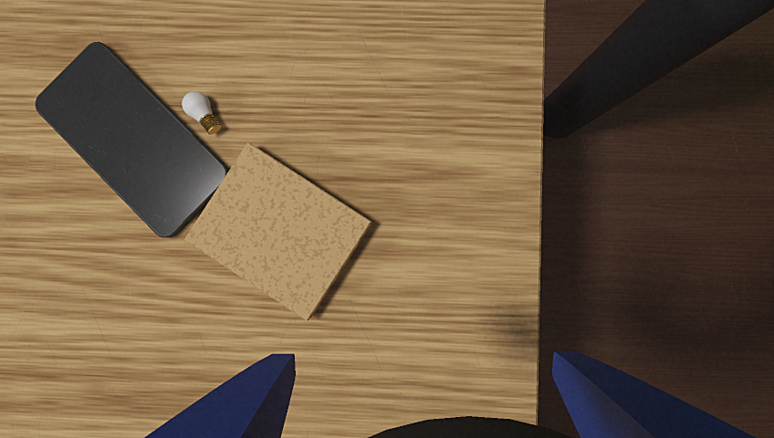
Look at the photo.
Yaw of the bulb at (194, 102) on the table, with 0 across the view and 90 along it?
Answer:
~54 degrees
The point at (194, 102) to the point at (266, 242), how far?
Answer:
~12.1 cm
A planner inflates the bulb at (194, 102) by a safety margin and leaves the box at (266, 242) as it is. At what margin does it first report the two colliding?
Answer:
~2.9 cm
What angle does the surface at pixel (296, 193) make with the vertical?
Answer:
~90 degrees
